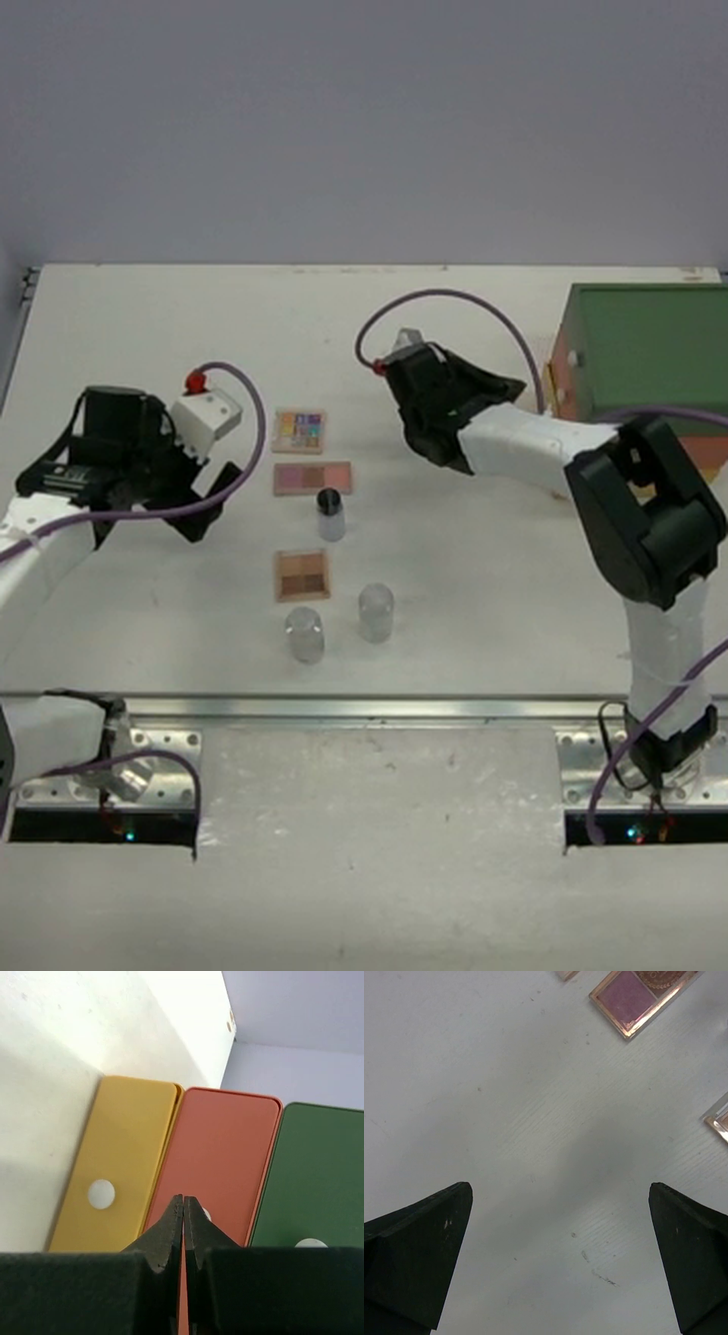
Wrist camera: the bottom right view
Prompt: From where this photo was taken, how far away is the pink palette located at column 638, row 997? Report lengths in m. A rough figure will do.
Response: ~0.22 metres.

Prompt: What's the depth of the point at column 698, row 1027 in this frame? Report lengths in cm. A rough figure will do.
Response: ~22 centimetres.

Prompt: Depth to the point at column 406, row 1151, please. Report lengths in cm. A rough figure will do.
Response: ~29 centimetres.

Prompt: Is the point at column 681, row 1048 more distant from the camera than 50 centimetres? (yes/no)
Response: No.

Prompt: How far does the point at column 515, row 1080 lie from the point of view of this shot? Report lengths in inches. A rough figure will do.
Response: ~10 inches.

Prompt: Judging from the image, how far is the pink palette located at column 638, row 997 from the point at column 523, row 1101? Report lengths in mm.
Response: ~122 millimetres.

